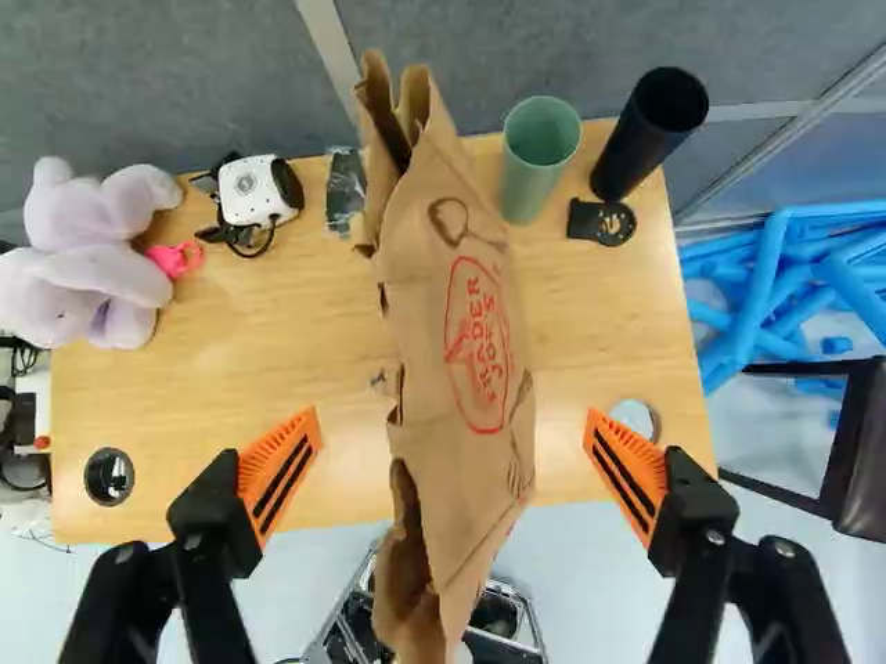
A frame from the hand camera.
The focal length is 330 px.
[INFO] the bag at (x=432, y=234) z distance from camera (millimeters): 269
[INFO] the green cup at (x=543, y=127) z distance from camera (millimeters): 415
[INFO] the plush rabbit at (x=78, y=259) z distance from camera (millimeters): 406
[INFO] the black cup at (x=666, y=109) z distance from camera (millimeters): 416
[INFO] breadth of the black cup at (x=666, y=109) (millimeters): 76
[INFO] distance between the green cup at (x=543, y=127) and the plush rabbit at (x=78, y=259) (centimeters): 61.4
